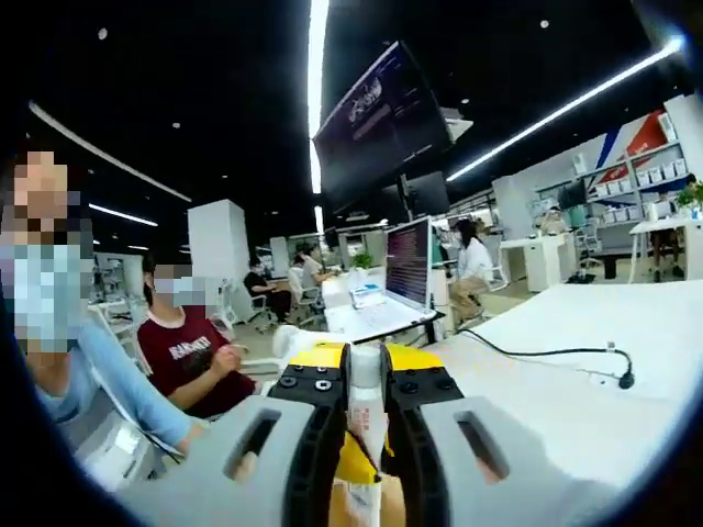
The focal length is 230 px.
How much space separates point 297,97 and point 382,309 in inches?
103.88

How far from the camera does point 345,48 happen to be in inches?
65.47

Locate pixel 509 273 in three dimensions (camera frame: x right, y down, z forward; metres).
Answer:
(2.650, 0.526, 3.573)

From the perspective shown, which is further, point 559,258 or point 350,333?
point 559,258

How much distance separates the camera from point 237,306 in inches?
157.45

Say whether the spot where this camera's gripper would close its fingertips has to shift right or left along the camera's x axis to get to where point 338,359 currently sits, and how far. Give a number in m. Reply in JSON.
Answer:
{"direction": "left", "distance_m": 0.021}

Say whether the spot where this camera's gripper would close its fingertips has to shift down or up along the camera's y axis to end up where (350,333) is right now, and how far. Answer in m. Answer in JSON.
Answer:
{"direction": "down", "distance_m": 0.162}

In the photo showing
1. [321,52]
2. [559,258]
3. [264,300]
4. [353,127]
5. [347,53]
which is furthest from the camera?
[264,300]

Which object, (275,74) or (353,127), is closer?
(353,127)

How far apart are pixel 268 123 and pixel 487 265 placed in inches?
123.84

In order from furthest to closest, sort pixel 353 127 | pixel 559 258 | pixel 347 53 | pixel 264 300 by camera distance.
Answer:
pixel 264 300, pixel 559 258, pixel 347 53, pixel 353 127

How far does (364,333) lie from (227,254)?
4.476 m

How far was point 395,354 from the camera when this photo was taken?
0.094 metres

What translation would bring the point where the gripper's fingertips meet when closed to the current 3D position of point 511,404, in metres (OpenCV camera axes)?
(0.242, 0.216, 0.134)

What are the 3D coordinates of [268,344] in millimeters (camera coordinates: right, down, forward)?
(-1345, 1431, 2931)

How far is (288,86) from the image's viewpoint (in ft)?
6.740

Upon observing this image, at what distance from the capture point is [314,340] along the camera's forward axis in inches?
7.92

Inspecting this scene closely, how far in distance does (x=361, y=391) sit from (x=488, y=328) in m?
0.676

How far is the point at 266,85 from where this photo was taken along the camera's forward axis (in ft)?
6.392

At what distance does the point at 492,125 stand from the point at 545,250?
2273 millimetres

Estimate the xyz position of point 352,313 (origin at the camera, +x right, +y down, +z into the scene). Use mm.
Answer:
(-32, 219, 719)

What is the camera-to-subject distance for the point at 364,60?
1859 millimetres

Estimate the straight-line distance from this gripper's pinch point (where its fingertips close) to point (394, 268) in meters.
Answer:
0.678

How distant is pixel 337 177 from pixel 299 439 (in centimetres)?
88.6

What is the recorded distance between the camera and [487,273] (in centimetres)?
205.9

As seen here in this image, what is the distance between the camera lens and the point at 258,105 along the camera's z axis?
7.360ft
